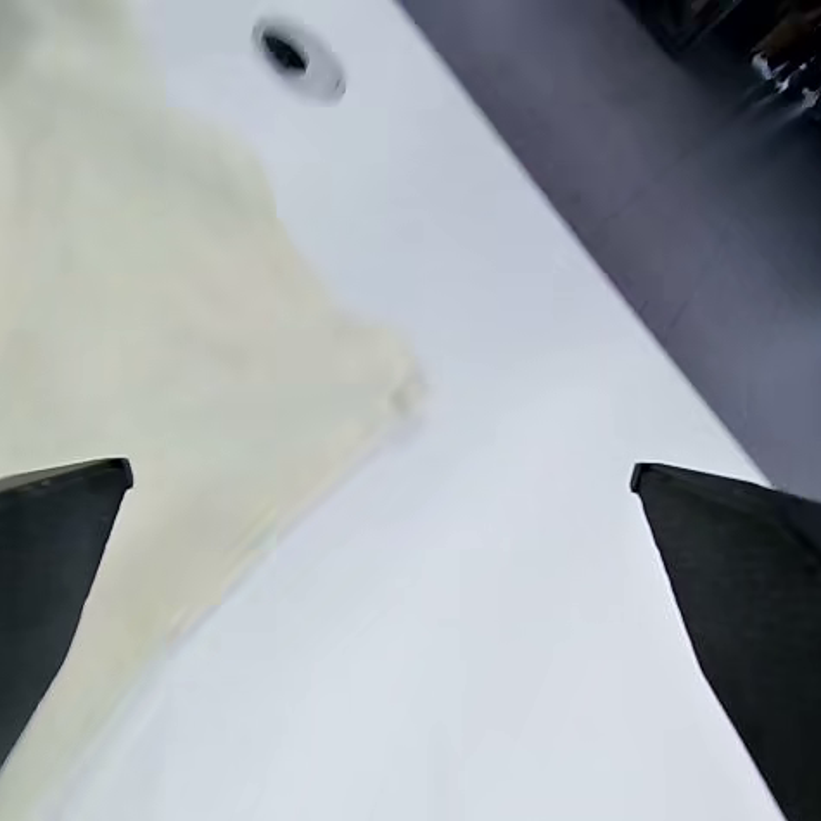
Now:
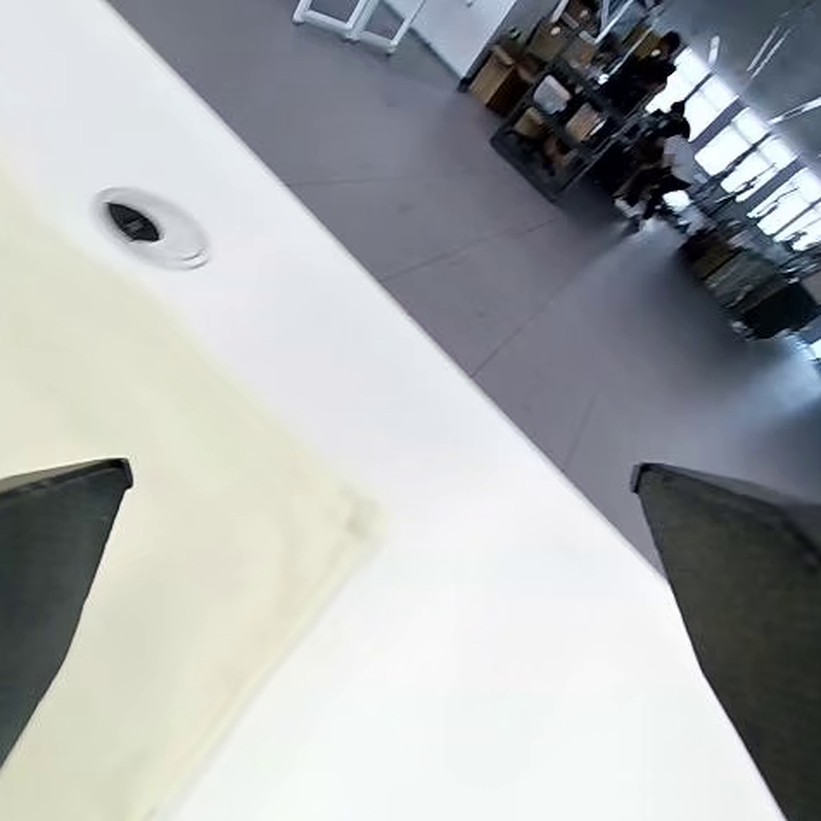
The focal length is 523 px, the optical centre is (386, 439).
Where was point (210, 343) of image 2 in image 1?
[351, 169]
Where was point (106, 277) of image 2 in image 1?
[266, 102]
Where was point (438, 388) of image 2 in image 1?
[548, 232]
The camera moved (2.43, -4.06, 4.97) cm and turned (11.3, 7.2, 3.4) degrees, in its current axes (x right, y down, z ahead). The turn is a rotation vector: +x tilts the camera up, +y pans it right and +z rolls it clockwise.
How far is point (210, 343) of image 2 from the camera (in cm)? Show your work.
Same point in image 1: (351, 169)
Lens distortion: small
Corrected for the turn = (351, 169) rotated by (-11.3, -7.2, -3.4) degrees = (277, 290)
Disparity in x = 277 - 210 = 67 px
Pixels from centre = 277 - 386 = -109 px
Depth = (focal length × move right - pixels from centre × move ahead) / disparity = (523 × 2.43 - (-109) × 4.97) / 67 = (1270.89 - (-541.73)) / 67 = 1812.62 / 67 = 27.1 cm
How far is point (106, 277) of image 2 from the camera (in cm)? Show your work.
Same point in image 1: (266, 102)
Lens distortion: small
Corrected for the turn = (266, 102) rotated by (-11.3, -7.2, -3.4) degrees = (194, 232)
Disparity in x = 194 - 106 = 88 px
Pixels from centre = 194 - 386 = -192 px
Depth = (focal length × move right - pixels from centre × move ahead) / disparity = (523 × 2.43 - (-192) × 4.97) / 88 = (1270.89 - (-954.24)) / 88 = 2225.13 / 88 = 25.3 cm
